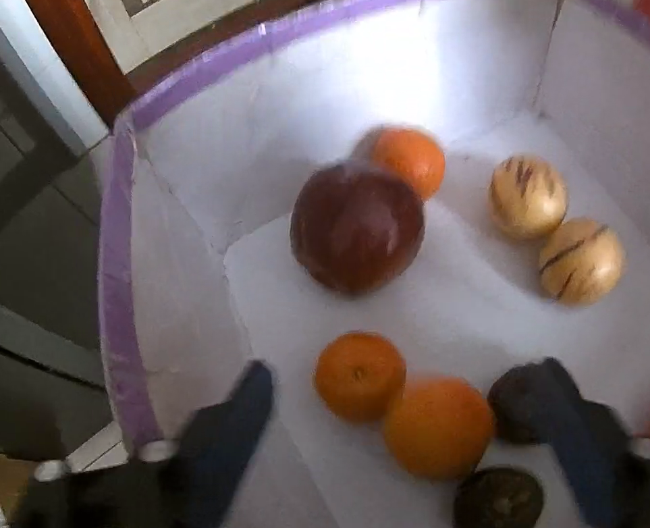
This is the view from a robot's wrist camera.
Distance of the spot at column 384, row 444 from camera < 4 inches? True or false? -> false
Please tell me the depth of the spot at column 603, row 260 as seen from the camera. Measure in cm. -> roughly 16.2 centimetres
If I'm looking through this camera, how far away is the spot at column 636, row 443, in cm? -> roughly 6.2 centimetres
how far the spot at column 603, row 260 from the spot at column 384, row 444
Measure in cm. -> roughly 13.8 centimetres
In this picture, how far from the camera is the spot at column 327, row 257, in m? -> roughly 0.179 metres
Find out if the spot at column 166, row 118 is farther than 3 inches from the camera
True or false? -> true
